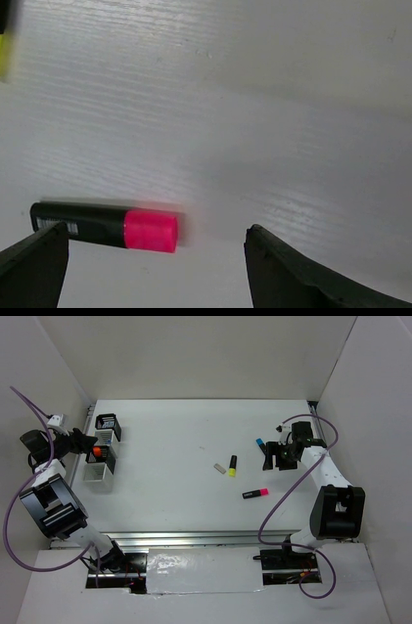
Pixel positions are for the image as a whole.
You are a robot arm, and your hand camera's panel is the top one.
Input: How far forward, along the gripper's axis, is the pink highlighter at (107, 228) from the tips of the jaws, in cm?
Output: 5.7 centimetres
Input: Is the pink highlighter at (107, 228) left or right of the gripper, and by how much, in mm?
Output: 35 millimetres left
